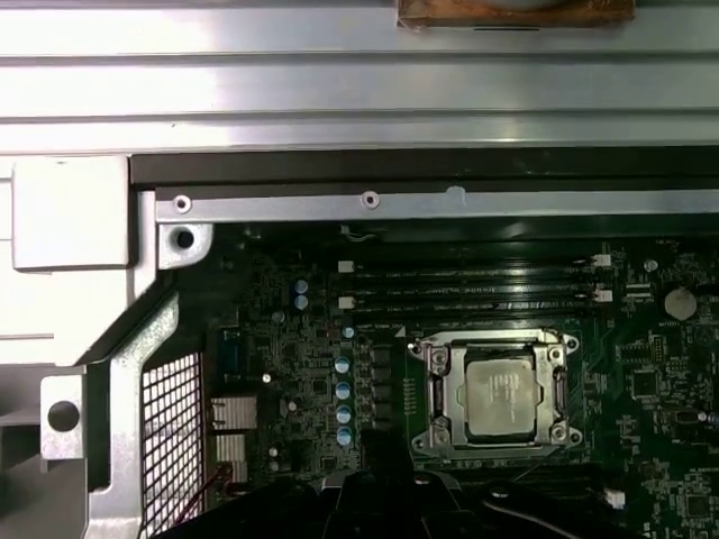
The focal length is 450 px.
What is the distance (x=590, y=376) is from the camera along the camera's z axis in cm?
26.8

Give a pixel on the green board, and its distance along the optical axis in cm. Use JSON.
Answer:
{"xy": [652, 387], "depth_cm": 26.8}

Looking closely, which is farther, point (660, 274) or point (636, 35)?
point (636, 35)

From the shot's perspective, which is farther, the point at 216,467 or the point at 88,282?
the point at 216,467

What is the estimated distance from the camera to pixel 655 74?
29.9 cm

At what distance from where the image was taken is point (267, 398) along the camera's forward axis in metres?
0.26

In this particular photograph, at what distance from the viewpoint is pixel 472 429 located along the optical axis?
0.843 ft

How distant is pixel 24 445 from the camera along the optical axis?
0.809 ft

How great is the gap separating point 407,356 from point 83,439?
0.572 ft

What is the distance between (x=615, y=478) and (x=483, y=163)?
0.23m

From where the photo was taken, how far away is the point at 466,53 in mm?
296

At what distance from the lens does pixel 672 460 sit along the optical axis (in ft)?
0.88

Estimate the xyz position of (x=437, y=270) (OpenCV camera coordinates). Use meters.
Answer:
(0.048, -0.002, 0.267)

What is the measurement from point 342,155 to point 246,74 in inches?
8.32

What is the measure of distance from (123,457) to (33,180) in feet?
0.27

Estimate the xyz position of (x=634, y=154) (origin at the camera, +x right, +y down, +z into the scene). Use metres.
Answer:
(0.074, -0.032, 0.119)

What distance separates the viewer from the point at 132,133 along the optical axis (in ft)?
0.94

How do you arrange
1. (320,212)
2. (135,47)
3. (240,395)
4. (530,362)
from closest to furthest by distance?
(320,212)
(240,395)
(530,362)
(135,47)
